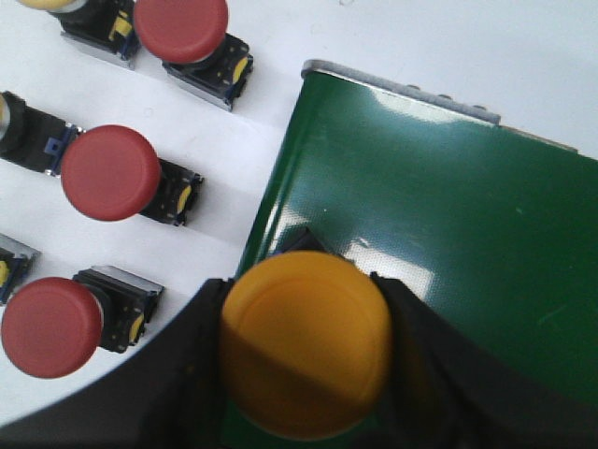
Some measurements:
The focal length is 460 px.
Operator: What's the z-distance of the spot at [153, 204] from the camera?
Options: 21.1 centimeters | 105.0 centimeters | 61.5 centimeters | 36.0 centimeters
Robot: 21.1 centimeters
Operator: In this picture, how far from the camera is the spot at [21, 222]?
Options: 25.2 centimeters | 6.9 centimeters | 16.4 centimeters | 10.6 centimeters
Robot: 25.2 centimeters
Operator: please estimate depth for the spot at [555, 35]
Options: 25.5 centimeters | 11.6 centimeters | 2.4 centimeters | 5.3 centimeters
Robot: 25.5 centimeters
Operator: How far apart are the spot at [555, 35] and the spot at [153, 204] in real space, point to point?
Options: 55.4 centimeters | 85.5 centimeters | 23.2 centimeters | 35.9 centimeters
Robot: 23.2 centimeters
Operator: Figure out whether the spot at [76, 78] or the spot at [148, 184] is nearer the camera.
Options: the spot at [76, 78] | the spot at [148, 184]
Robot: the spot at [148, 184]
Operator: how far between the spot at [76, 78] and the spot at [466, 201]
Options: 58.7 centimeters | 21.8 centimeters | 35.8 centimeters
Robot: 21.8 centimeters
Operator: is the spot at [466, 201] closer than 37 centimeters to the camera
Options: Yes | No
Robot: Yes
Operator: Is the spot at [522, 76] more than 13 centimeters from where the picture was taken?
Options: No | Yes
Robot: Yes
